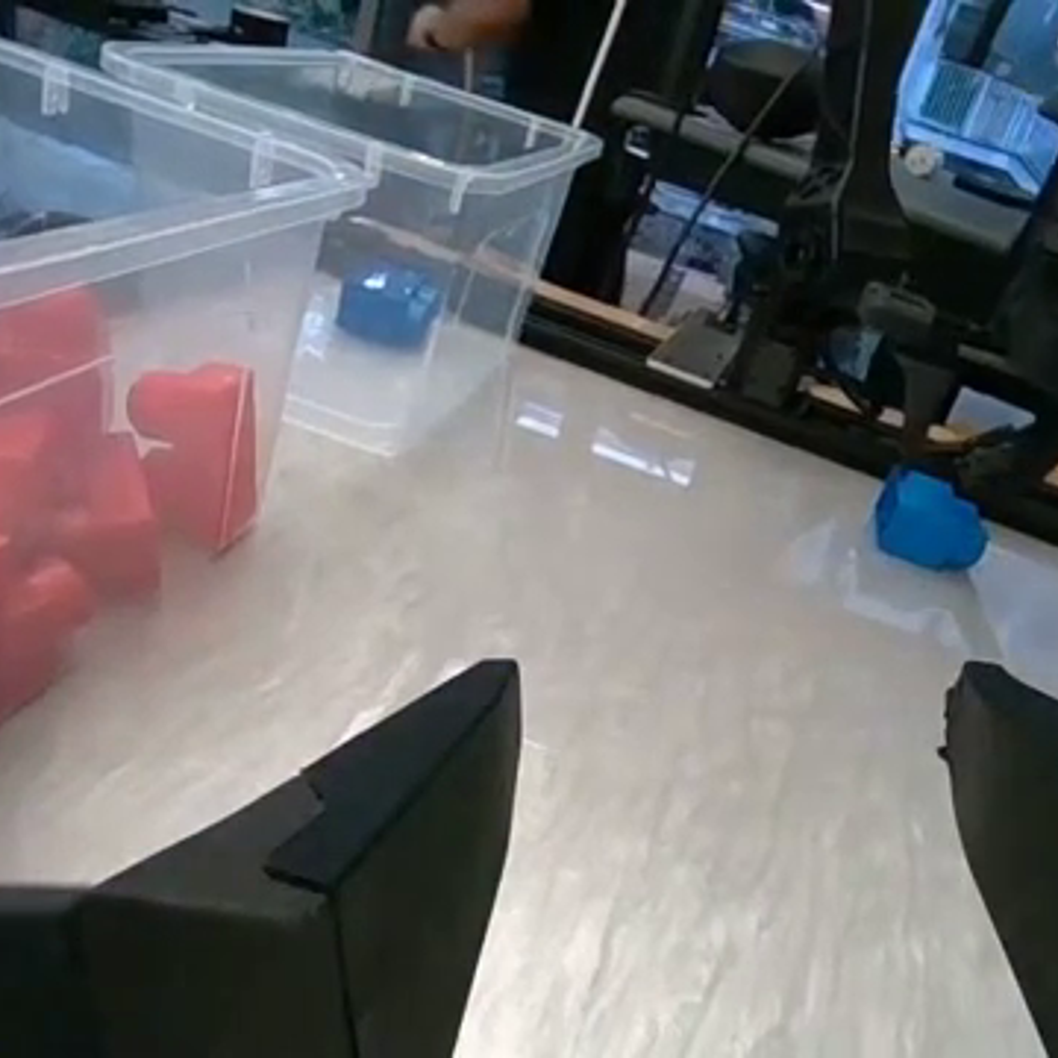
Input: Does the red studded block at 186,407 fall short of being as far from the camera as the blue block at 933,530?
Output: Yes
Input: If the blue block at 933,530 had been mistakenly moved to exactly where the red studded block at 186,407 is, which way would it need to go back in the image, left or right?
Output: Right
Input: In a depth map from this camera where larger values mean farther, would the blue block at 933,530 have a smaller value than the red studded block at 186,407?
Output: No
